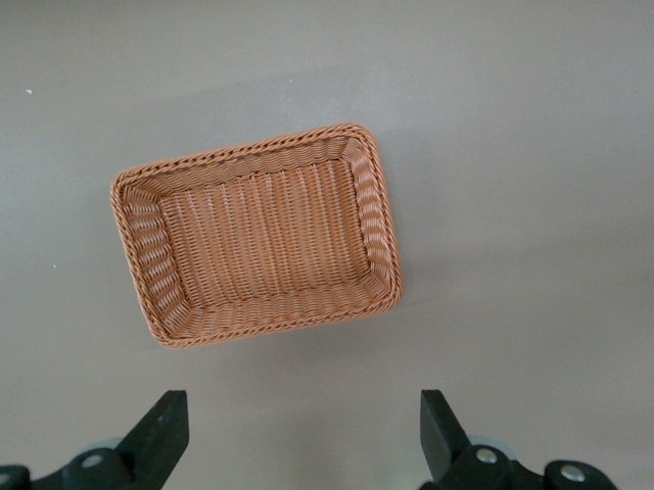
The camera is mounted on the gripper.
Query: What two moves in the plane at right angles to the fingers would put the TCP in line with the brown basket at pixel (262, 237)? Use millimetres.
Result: Correction is 87 mm left and 44 mm up.
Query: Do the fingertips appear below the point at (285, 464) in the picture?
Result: No.
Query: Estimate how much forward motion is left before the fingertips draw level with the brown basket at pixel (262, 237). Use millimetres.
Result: 406 mm.
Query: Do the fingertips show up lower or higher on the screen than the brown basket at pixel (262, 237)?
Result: In the image, the fingertips appear lower than the brown basket at pixel (262, 237).
